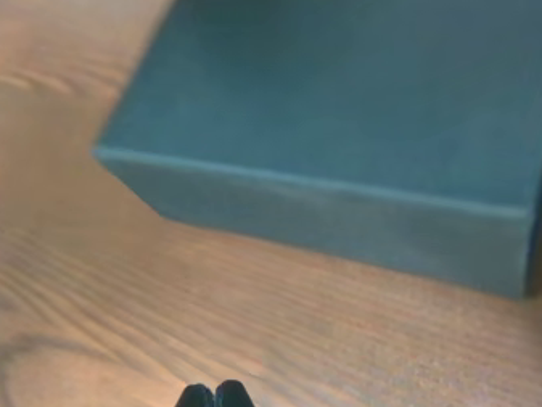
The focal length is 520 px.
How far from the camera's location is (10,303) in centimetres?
35.6

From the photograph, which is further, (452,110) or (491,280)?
(491,280)

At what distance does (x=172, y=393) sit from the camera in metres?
0.281

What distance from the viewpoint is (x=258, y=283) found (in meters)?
0.294

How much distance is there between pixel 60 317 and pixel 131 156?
0.149m

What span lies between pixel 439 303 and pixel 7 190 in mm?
343

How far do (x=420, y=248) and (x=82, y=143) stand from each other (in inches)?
11.27

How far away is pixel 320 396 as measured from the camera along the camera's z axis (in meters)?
0.255

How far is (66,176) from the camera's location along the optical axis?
0.394 meters

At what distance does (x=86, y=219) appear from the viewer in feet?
1.195

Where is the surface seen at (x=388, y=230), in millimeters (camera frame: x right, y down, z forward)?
(46, 11, 215)

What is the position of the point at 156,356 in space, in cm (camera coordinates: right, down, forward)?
(-6.7, 8.9, 29.5)

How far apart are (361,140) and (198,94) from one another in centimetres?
8.7

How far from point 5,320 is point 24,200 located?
0.100 metres

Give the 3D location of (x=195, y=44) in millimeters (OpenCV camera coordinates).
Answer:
(-39, -81, 269)

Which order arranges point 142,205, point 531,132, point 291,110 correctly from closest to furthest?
1. point 531,132
2. point 291,110
3. point 142,205

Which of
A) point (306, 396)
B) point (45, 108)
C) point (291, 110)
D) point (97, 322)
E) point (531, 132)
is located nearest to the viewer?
point (531, 132)

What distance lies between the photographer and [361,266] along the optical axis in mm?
277

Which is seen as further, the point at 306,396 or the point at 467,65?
the point at 306,396

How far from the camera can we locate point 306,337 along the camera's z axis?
0.889 ft

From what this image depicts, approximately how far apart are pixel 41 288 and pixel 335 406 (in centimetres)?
22.1

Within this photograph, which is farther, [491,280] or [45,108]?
[45,108]

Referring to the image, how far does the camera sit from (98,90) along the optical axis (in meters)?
0.425
